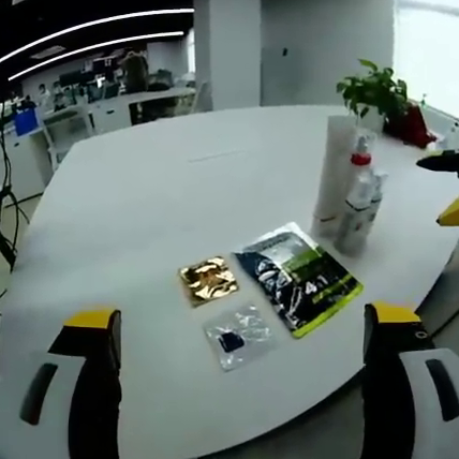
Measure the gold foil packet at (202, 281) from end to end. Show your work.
True size ≈ 6.4 cm
Opposite edges: (185, 288), (231, 271)
Size in pixels = sqrt((231 - 185)^2 + (288 - 271)^2) = 49 px
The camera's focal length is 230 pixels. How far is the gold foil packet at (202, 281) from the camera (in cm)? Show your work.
Depth = focal length * true size / size in pixels = 230 * 6.4 / 49 = 30.0 cm
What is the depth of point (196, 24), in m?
2.409
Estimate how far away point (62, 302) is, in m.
0.231
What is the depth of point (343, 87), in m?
0.928
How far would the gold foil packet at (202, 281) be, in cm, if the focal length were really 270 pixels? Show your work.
Depth = focal length * true size / size in pixels = 270 * 6.4 / 49 = 35.3 cm
